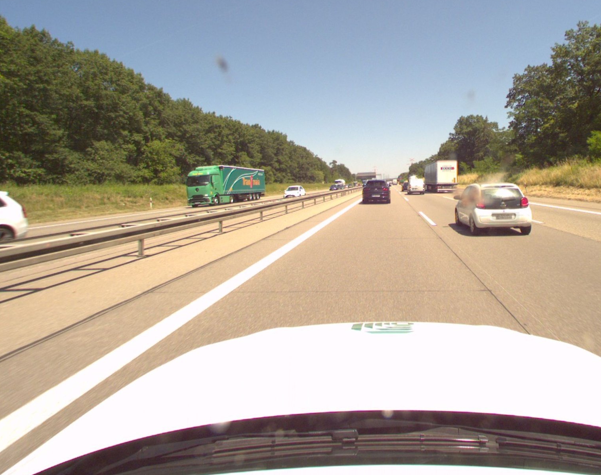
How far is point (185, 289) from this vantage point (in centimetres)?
632

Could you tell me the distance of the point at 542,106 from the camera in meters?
41.8

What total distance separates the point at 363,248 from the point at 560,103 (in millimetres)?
43248

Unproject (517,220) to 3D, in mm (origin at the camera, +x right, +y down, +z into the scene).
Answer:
(5208, -343, 8461)

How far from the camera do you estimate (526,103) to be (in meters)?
53.4

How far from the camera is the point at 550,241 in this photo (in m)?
8.36

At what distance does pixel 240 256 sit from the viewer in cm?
872

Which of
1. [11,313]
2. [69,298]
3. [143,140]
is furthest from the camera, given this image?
[143,140]

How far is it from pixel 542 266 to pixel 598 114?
43.7 meters

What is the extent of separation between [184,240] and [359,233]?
4964 mm

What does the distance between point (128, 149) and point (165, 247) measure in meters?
54.4

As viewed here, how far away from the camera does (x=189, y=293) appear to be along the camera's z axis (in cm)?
601

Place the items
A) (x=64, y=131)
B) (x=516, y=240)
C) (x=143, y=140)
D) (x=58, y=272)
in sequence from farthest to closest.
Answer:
(x=143, y=140) → (x=64, y=131) → (x=516, y=240) → (x=58, y=272)

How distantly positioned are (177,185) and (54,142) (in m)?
15.9

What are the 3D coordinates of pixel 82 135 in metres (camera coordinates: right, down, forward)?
(-31.14, -15.26, 62.68)

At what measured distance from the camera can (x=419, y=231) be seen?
36.8 feet

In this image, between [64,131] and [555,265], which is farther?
[64,131]

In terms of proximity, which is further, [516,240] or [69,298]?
[516,240]

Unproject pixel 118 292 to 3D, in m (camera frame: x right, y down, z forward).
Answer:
(-2.50, 0.72, 6.33)

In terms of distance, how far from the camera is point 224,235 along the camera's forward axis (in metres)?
12.6

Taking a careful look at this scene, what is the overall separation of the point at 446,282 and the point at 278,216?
45.1 feet

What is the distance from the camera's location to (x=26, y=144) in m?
53.0

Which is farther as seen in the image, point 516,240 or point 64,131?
point 64,131
